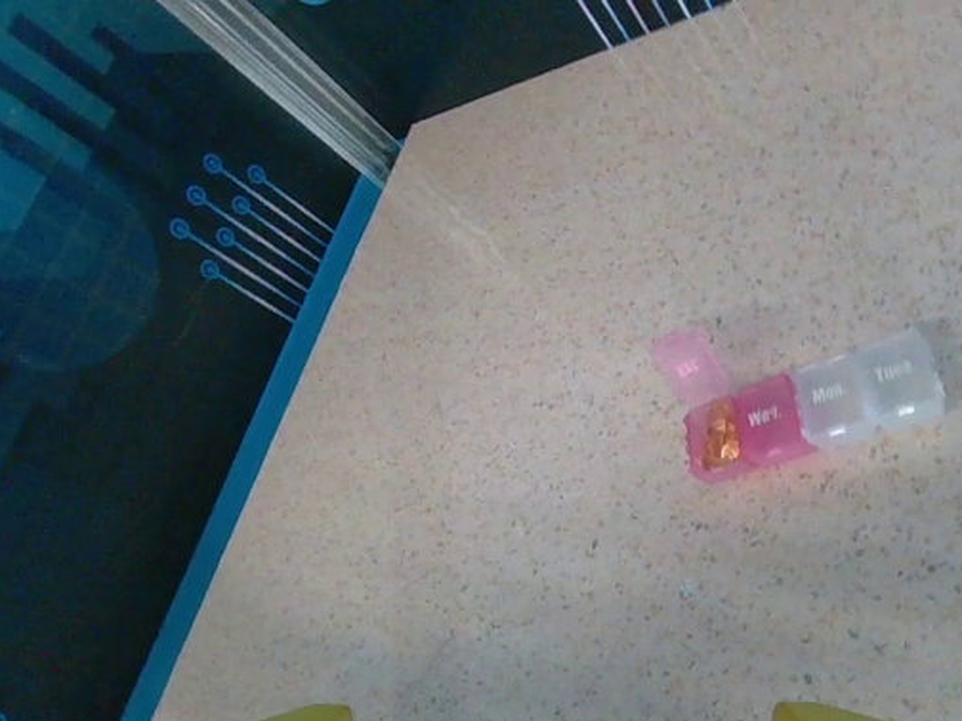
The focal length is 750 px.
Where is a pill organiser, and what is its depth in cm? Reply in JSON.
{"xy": [884, 386], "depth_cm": 31.8}
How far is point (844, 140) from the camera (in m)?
0.415
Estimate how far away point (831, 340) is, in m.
0.369
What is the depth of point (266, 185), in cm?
74.4
